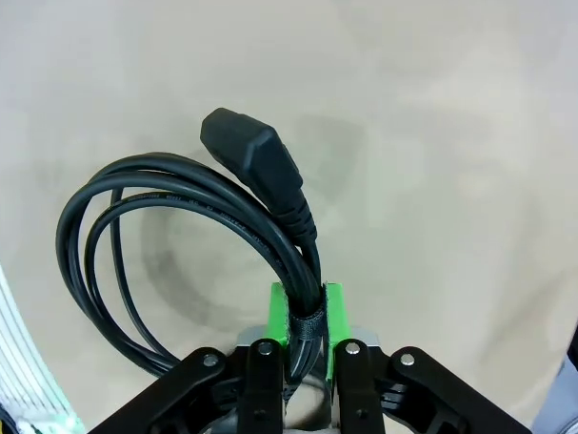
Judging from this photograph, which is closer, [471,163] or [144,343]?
[471,163]

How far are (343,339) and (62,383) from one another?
33.5 centimetres

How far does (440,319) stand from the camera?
26.6 centimetres

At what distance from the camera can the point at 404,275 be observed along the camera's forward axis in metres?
0.25

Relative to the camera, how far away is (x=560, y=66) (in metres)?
0.20

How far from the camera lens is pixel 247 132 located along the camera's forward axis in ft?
0.33

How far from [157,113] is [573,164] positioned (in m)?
0.34

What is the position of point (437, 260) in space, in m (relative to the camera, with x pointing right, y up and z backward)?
(0.115, -0.033, -0.249)

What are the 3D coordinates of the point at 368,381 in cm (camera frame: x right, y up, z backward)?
(2.2, -4.6, -8.8)

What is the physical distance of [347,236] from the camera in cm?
23.9

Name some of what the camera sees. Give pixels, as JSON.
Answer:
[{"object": "power-cord coil", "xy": [256, 161]}]

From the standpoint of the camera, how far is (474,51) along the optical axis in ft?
0.66

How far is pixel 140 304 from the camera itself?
0.25 m

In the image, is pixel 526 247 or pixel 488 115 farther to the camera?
pixel 526 247

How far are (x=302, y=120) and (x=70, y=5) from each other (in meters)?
0.19

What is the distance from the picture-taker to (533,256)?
25.4 centimetres

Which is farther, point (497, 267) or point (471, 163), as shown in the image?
point (497, 267)

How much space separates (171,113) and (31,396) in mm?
653
